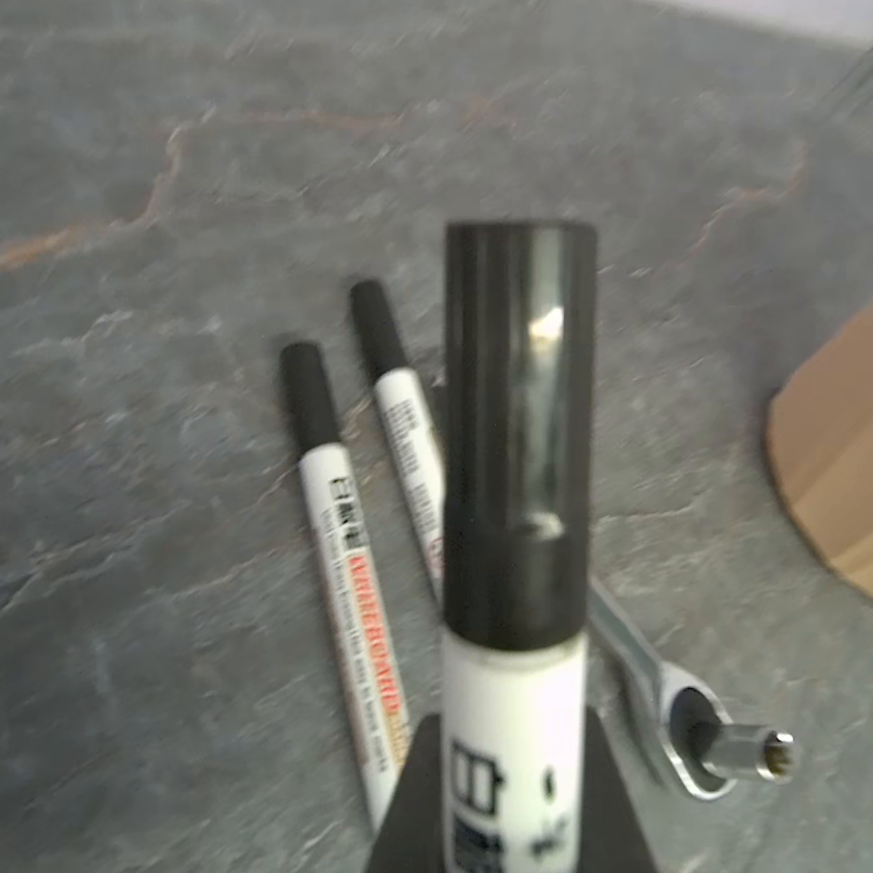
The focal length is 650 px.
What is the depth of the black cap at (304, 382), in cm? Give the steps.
Actual span ≈ 3.3 cm
Edges: (295, 342), (319, 444)
Span in pixels = sqrt((319 - 295)^2 + (444 - 342)^2) = 105 px
Distance = focal length * actual span / span in pixels = 650 * 3.3 / 105 = 20.4 cm
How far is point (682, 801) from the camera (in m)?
0.207
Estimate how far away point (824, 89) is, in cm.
50.6
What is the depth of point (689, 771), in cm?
19.8
